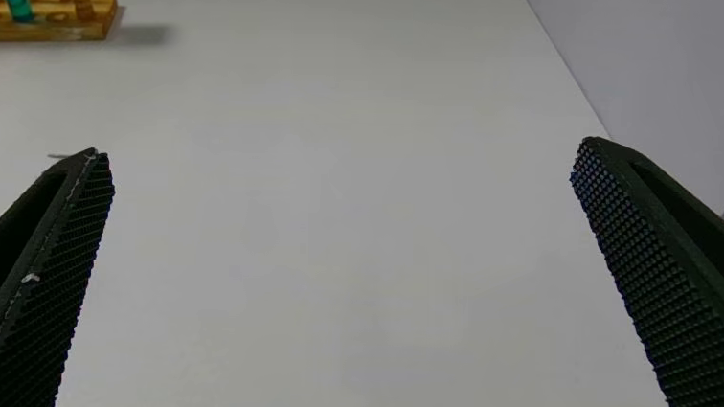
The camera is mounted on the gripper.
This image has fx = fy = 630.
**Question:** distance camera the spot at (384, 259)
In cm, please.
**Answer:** 38.1 centimeters.

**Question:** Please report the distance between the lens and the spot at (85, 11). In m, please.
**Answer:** 0.543 meters.

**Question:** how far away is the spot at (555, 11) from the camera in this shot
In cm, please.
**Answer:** 62.7 centimeters.

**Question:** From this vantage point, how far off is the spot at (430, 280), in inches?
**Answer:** 14.7 inches.

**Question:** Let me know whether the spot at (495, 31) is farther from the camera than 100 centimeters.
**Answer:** No.

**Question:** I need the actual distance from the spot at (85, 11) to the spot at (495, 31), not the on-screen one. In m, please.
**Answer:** 0.397 meters.

